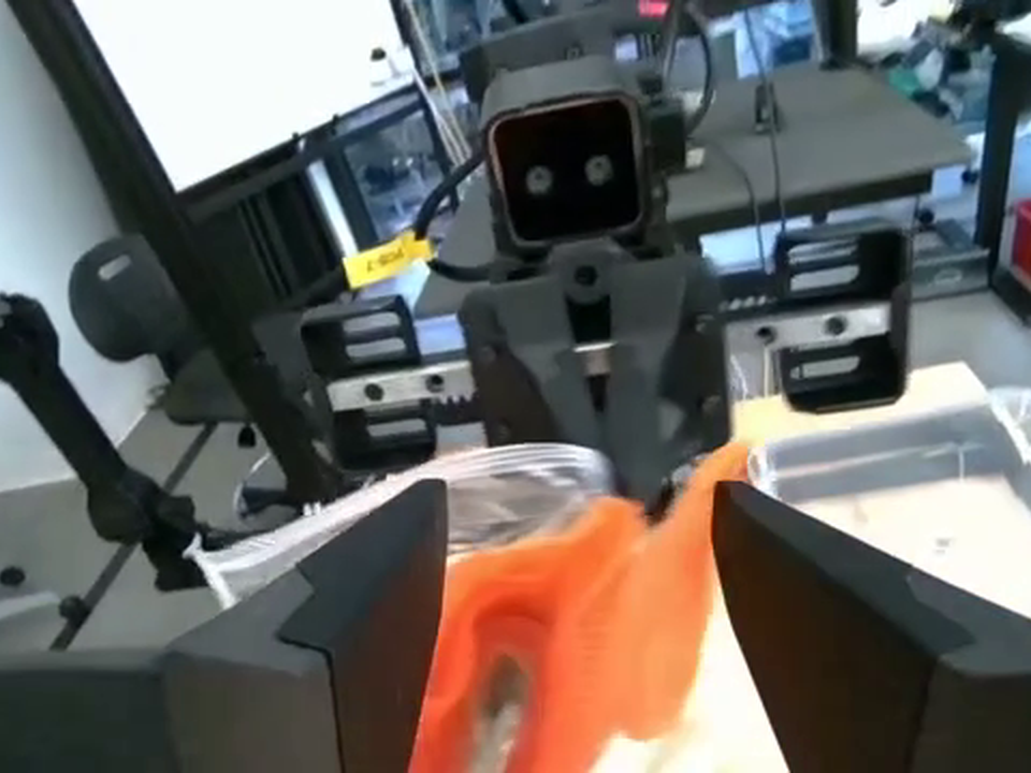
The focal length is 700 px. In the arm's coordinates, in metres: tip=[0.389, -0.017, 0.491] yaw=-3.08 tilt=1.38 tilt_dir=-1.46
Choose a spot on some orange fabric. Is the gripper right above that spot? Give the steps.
Orange fabric: pixel (581, 602)
Where the gripper would land: (597, 563)
Gap right in the picture ≈ -0.003 m
Gap up in the picture ≈ -0.004 m
Picture right, in the arm's axes = (cos(yaw), sin(yaw)) = (cos(-3.08), sin(-3.08)) = (-0.998, -0.062)
Picture up, in the arm's axes = (-sin(yaw), cos(yaw)) = (0.062, -0.998)
Move = gap right × picture right + gap up × picture up = -0.003 × (-0.998, -0.062) + (-0.004) × (0.062, -0.998) = (0.003, 0.004) m
New position = tip + move = (0.389, -0.017) + (0.003, 0.004) = (0.392, -0.013) m
Length of the move = √(0.003² + 0.004²) = 0.005 m
Lined up (within 0.02 m)? 0.005 < 0.02, so yes
